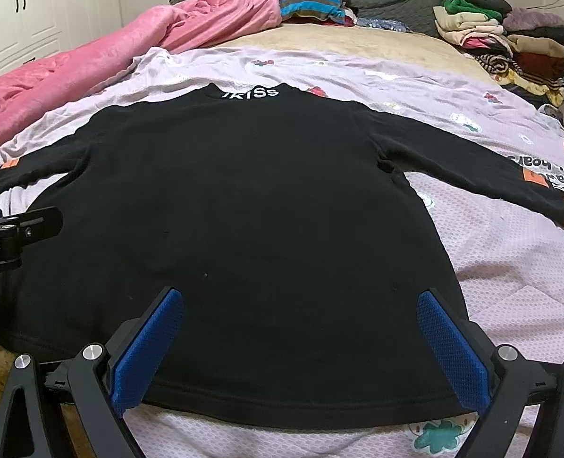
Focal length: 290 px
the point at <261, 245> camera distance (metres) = 0.23
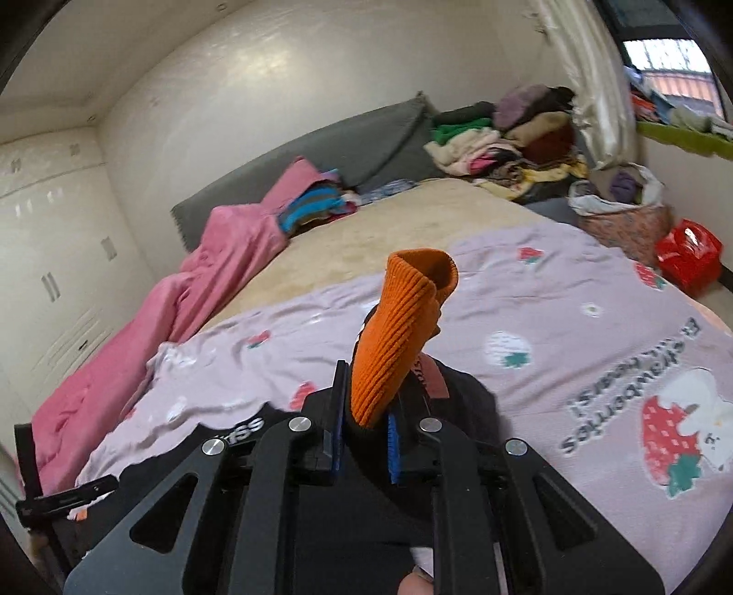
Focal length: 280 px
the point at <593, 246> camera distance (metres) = 0.39
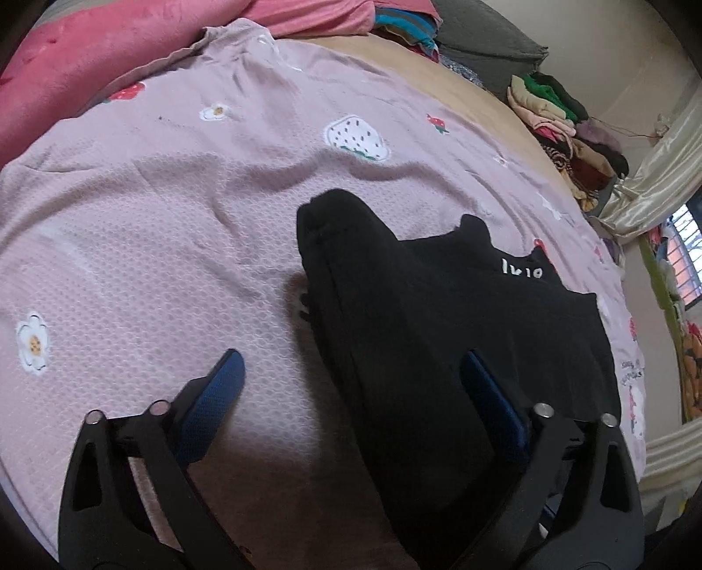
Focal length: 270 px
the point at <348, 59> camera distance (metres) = 0.37
